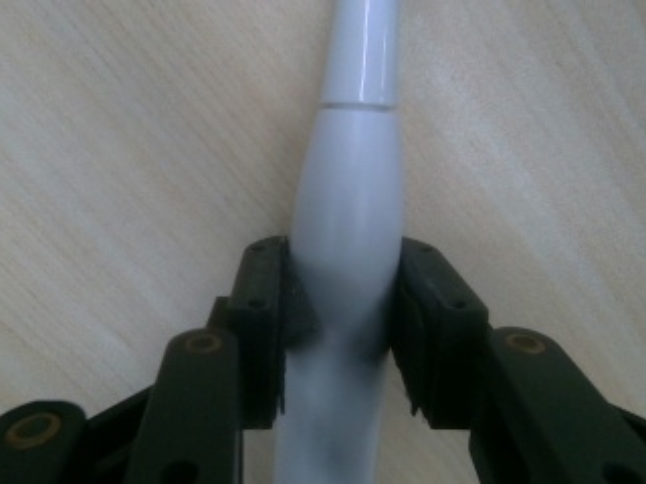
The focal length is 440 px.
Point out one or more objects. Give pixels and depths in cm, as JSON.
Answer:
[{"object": "handle", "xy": [352, 190], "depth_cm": 8.2}]

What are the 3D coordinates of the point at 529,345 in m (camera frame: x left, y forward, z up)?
(-0.032, 0.070, -0.016)

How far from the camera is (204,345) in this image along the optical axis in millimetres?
69

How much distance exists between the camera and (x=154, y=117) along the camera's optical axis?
101 mm

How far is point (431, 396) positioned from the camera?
7.7 cm

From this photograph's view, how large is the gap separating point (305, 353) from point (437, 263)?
0.032 metres

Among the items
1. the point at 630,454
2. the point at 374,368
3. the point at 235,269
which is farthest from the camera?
the point at 235,269

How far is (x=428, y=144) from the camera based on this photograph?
0.106m

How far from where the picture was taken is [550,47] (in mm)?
102

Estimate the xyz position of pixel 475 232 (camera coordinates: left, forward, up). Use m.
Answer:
(-0.038, 0.112, 0.002)

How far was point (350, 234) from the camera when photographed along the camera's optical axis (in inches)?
3.27

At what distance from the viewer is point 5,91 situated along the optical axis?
0.321 ft

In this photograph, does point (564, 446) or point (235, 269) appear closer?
point (564, 446)

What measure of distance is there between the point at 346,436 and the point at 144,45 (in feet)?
0.319

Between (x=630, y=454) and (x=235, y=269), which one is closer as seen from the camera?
(x=630, y=454)

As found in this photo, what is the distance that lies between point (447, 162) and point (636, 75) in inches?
1.82

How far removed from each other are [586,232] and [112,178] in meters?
0.119

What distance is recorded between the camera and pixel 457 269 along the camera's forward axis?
11.5 cm
